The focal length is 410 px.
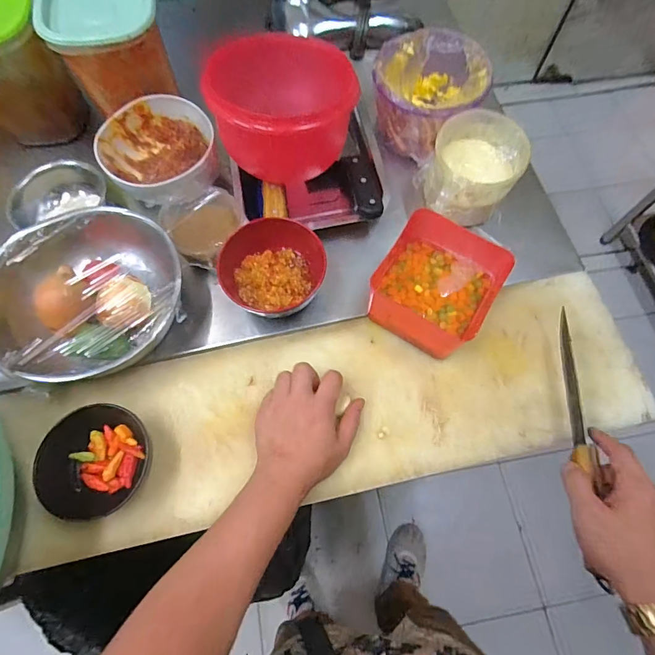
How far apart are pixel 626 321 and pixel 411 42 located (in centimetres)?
150.6

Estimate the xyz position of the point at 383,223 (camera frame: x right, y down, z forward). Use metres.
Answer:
(0.078, -0.146, 0.576)

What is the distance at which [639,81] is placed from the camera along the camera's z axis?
1830mm

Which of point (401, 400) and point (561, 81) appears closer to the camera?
point (401, 400)

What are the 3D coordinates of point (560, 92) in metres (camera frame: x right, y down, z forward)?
(1.072, -1.080, 1.887)

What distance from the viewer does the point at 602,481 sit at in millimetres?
404

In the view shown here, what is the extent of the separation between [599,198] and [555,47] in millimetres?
688

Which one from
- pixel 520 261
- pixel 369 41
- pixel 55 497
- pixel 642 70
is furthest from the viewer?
pixel 642 70

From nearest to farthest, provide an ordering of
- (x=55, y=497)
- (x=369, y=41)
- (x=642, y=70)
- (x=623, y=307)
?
(x=55, y=497), (x=369, y=41), (x=623, y=307), (x=642, y=70)

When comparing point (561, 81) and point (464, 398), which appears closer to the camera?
point (464, 398)

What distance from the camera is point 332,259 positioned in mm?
541

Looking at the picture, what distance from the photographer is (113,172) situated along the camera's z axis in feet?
1.745

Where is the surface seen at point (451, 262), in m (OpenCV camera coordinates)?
(0.153, -0.080, 0.506)

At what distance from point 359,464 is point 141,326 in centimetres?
28.9

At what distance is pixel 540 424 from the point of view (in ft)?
1.540

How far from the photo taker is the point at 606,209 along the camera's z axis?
1557mm

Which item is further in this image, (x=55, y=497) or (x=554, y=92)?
(x=554, y=92)

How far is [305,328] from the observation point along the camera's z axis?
1.712 feet

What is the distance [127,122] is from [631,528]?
722mm

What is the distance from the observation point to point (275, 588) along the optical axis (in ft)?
3.001

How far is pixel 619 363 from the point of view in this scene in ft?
1.614

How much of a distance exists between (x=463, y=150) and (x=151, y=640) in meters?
0.626

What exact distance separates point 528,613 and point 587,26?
7.020 ft
